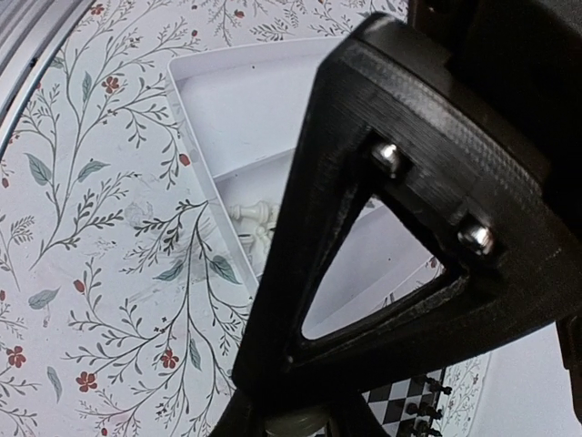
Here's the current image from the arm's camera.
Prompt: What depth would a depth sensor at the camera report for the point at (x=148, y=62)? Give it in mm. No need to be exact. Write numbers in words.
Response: two hundred thirty-five millimetres

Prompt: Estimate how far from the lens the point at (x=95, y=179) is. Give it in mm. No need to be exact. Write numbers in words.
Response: two hundred eight millimetres

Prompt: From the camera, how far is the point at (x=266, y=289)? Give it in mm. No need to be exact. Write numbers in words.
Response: sixty-five millimetres

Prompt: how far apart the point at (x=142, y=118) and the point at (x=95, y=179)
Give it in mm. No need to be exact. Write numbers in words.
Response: sixty-four millimetres

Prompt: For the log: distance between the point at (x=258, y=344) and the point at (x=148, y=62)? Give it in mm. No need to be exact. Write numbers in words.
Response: two hundred sixty-six millimetres

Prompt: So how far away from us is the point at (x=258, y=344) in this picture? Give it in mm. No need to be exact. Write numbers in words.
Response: sixty-eight millimetres

